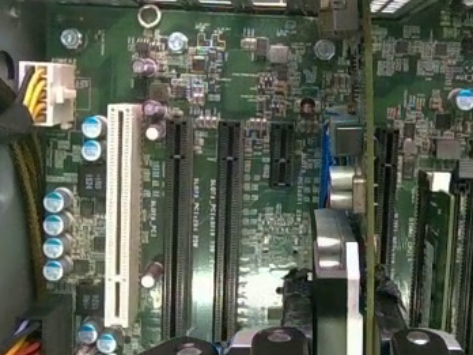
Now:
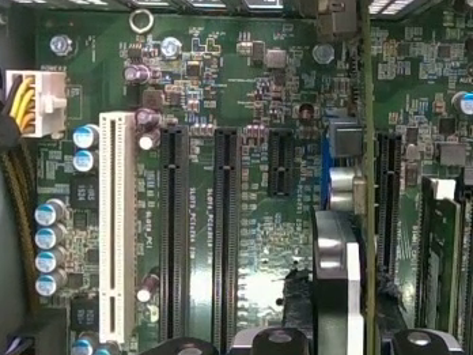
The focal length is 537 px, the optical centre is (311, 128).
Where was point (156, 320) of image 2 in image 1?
[160, 306]
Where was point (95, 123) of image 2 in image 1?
[103, 114]
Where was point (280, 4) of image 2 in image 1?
[284, 2]
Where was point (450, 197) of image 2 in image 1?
[445, 189]
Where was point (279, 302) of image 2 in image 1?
[279, 292]
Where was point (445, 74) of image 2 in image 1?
[441, 71]
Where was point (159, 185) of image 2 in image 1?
[164, 175]
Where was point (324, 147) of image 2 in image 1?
[324, 141]
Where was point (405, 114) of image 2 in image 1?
[403, 110]
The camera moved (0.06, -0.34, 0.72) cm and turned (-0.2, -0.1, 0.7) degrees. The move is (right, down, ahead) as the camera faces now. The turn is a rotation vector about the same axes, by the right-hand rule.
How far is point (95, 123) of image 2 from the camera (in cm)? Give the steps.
In image 1: (103, 114)
Lens distortion: small
With the camera's turn undone = (103, 114) rotated by (0.2, 0.1, -0.7) degrees = (104, 115)
Disparity in x = 104 − 95 = 9 px, too small to triangulate
Depth ≈ 20.5 cm
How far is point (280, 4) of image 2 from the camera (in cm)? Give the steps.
In image 1: (284, 2)
Lens distortion: small
With the camera's turn undone = (284, 2) rotated by (0.2, 0.1, -0.7) degrees = (283, 0)
Disparity in y = 0 − 4 = -4 px, too small to triangulate
Depth ≈ 19.1 cm
